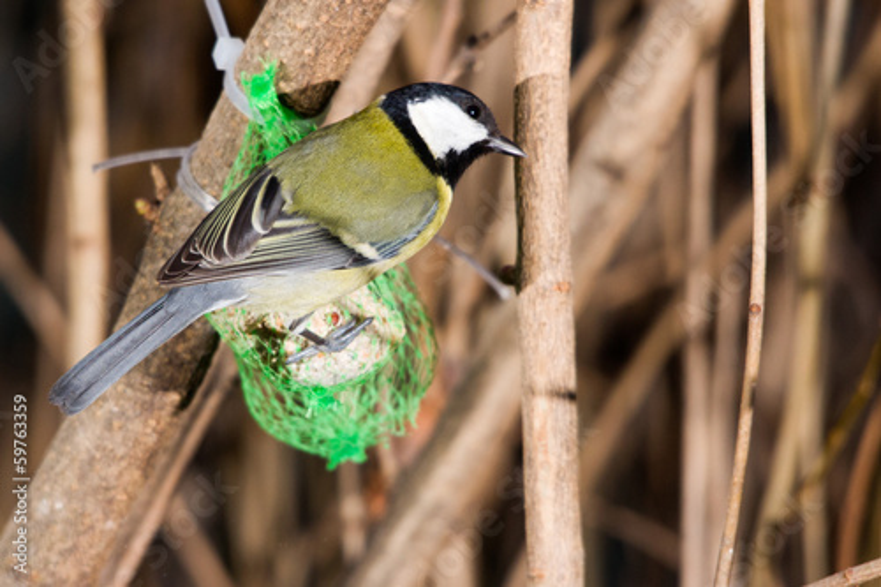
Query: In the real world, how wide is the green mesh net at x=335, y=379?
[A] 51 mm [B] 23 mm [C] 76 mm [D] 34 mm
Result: A
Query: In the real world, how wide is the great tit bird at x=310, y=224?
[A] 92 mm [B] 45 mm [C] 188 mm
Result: B
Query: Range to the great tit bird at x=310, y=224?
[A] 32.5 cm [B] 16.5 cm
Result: A
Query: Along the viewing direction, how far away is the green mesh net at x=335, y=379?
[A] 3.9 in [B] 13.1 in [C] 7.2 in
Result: B
